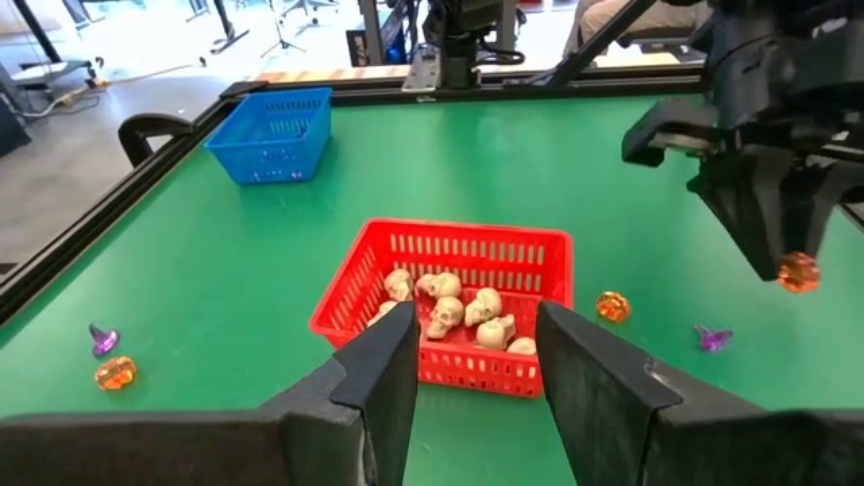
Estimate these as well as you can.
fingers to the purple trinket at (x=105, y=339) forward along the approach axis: 17.9 cm
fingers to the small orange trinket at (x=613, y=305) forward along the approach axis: 18.1 cm
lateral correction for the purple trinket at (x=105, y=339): left
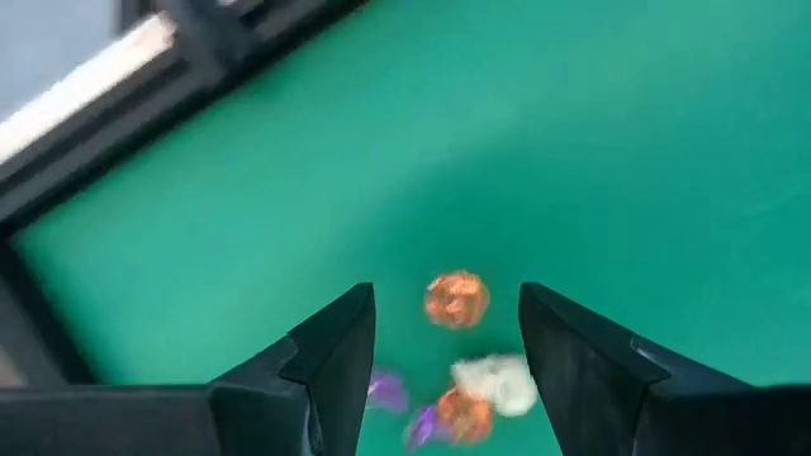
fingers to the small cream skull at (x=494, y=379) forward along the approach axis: 3.1 cm
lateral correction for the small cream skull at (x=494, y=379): right
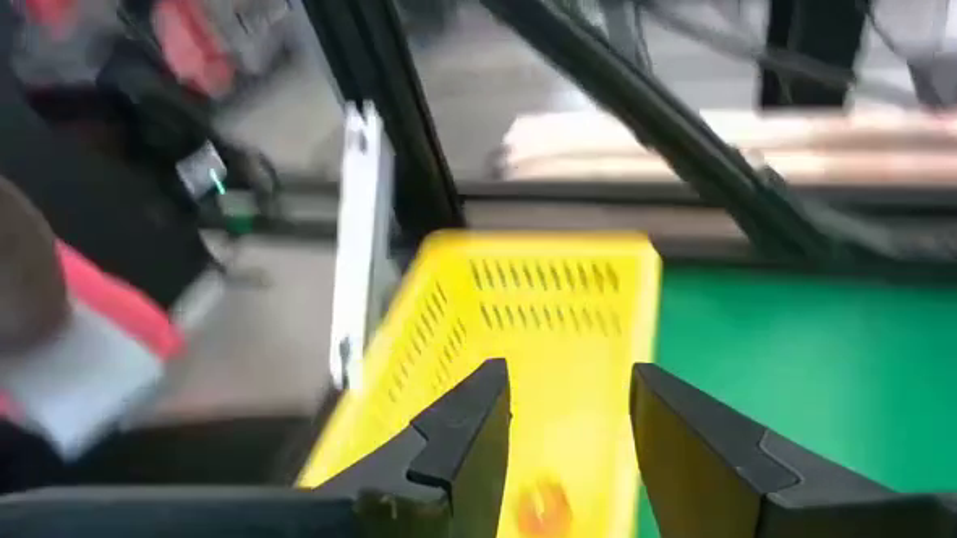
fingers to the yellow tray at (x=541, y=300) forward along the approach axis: 14.9 cm
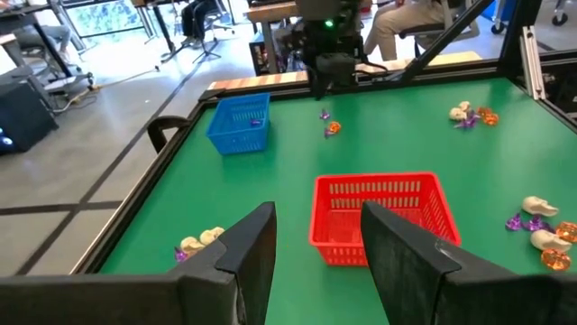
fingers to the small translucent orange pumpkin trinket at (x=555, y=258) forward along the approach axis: 15.8 cm
